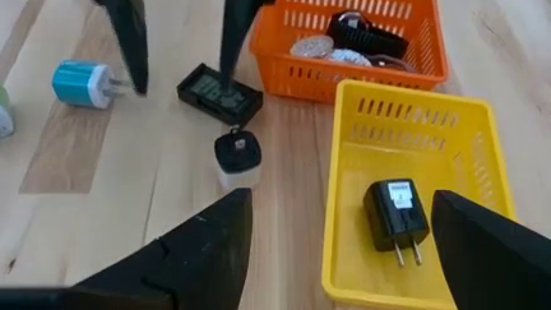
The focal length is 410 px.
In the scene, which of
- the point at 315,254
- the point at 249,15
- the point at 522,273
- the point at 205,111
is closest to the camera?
the point at 522,273

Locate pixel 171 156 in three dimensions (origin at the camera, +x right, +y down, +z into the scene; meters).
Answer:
(-0.077, 0.001, 0.318)

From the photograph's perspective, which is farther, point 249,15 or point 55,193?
point 55,193

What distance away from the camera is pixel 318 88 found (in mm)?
336

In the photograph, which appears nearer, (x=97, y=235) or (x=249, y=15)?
(x=249, y=15)

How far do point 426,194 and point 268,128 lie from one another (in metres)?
0.13

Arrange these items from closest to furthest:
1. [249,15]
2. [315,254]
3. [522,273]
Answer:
[522,273]
[249,15]
[315,254]

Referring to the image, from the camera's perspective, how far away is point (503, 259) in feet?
0.24

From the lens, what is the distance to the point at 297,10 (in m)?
0.39

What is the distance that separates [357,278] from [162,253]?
0.718 ft

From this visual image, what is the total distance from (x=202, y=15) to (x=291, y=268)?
10.49 inches

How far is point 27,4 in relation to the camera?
1.330ft

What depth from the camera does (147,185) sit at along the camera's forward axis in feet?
0.99

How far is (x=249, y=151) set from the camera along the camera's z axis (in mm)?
280

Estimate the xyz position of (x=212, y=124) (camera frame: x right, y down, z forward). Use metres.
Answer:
(-0.050, -0.025, 0.336)

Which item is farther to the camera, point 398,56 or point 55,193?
point 398,56

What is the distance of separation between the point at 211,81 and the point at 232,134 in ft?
0.27

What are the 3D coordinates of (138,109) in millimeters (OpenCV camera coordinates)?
(-110, -37, 341)

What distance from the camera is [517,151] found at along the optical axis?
13.28 inches

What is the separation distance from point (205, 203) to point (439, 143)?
18.5 cm

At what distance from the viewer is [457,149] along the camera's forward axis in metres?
0.31

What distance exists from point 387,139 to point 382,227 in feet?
0.29

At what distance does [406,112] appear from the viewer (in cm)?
30.5
